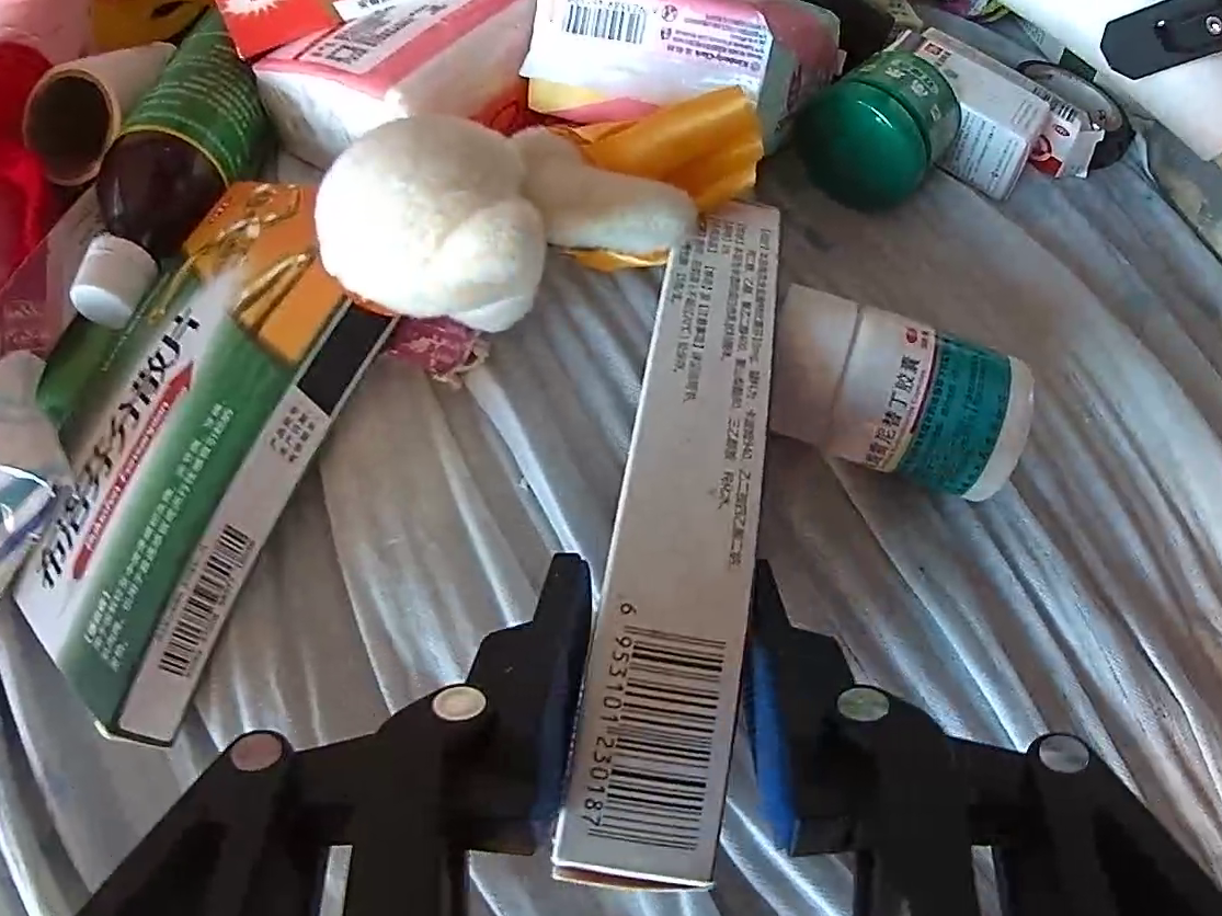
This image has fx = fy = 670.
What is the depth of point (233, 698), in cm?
11.4
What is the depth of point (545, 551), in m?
0.14
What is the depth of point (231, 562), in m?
0.12
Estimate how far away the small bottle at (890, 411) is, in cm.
14.0
